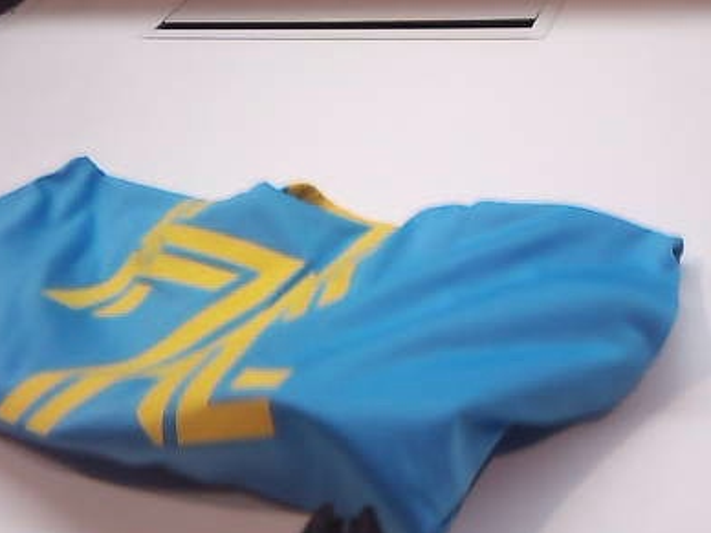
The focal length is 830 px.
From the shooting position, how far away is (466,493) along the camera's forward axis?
35.8cm

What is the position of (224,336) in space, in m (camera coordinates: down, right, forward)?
(0.035, -0.066, 0.433)

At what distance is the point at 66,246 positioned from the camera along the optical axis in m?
0.533

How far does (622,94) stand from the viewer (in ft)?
1.774

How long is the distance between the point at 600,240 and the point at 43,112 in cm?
51.7

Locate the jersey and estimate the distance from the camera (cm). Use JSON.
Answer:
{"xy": [295, 332], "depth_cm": 38.7}

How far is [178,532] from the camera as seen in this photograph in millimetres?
386

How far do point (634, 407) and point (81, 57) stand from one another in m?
0.626

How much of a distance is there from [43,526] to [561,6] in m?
0.509

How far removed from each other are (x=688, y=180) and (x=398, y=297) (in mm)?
200

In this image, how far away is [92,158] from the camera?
2.138 feet

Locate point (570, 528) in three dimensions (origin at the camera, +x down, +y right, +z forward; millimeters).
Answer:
(105, 87, 336)

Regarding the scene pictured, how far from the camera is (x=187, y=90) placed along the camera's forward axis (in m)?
0.697

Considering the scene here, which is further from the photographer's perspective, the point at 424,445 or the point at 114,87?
the point at 114,87

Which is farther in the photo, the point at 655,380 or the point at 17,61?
the point at 17,61

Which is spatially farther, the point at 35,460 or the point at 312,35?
the point at 312,35

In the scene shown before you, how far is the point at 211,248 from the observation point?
490 mm

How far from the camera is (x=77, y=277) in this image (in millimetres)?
511
